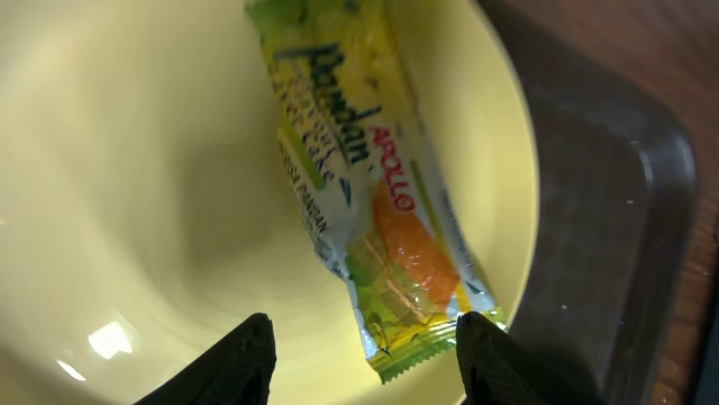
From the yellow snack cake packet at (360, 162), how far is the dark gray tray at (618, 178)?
15.3 cm
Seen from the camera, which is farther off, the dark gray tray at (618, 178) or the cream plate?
the dark gray tray
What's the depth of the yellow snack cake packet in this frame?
10.9 cm
